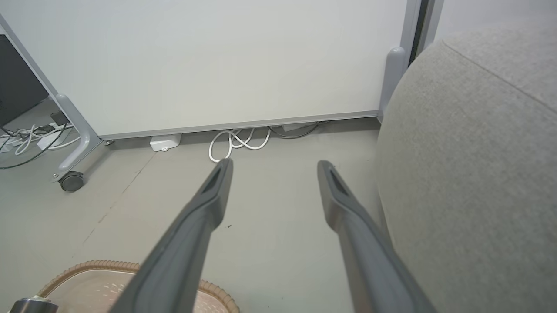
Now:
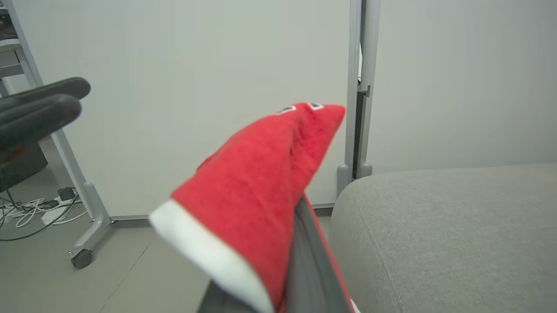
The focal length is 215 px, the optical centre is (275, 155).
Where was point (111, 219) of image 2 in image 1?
[101, 138]
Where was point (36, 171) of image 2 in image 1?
[38, 103]
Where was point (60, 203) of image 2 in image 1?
[55, 128]
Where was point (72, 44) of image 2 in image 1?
out of view
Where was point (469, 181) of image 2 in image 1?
out of view
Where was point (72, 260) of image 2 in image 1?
[59, 182]
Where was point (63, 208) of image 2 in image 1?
[58, 132]
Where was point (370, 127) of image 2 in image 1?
out of view
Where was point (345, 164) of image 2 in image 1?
[401, 47]
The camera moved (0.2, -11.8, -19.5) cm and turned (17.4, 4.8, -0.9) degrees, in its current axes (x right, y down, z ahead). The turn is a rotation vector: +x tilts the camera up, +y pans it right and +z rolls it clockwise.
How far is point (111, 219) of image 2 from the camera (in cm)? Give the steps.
Match in image 1: (101, 138)
Lens distortion: small
With the camera's turn undone = (101, 138) rotated by (-17.4, -4.8, 0.9) degrees = (64, 202)
Parallax in x = 64 − 111 = -47 px
Pixels from centre = 64 − 275 = -211 px
Depth = (focal length × move right − pixels from centre × move ahead) ÷ parallax = (215 × 0.2 − (-211) × (-19.5)) ÷ (-47) = (43 − 4114.5) ÷ (-47) = -4071.5 ÷ (-47) = 86.6 cm
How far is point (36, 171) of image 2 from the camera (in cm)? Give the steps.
Match in image 1: (38, 103)
Lens distortion: too large to triangulate
Estimated depth ≈ 162.8 cm
